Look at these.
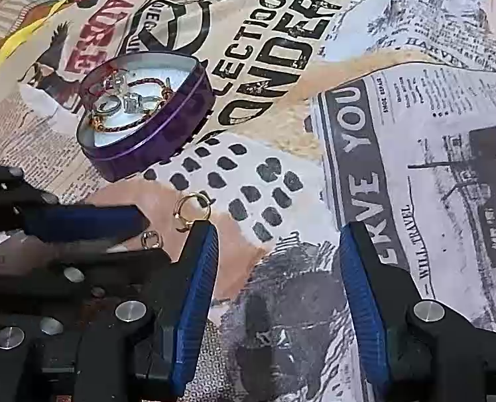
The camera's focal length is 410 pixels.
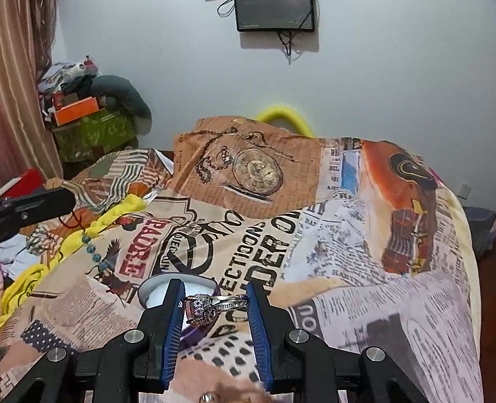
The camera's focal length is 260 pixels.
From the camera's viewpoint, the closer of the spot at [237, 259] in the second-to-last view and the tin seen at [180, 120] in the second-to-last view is the spot at [237, 259] in the second-to-last view.
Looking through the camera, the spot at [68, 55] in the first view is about 35.1 cm away.
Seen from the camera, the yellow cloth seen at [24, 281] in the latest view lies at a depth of 45.6 cm.
